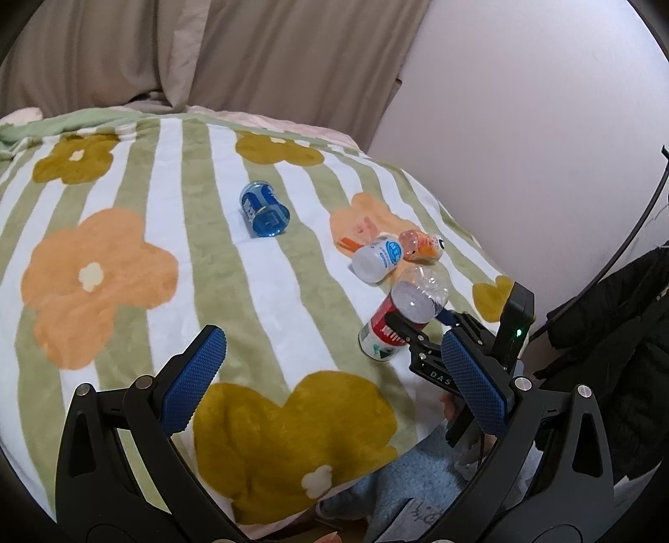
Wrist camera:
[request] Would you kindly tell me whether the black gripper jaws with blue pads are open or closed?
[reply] The jaws are open, with a wide gap between the two pads.
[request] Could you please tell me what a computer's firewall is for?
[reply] Blocking unwanted network traffic.
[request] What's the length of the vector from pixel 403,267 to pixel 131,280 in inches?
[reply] 17.4 inches
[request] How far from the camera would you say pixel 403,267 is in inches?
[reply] 18.6 inches
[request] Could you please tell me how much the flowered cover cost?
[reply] Sorry, the photo can't show that.
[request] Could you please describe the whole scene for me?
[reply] Several plastic bottles or similar containers lie on a striped cover with large orange and mustard-yellow flowers, which looks like bedding. Black gripper jaws with blue textured pads reach in from the bottom, and another black device is near the containers on the right. Behind are beige curtains and a pale wall, with dark clothing at the right edge.
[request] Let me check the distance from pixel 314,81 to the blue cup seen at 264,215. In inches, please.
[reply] 33.4 inches
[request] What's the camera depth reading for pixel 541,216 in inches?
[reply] 24.0 inches
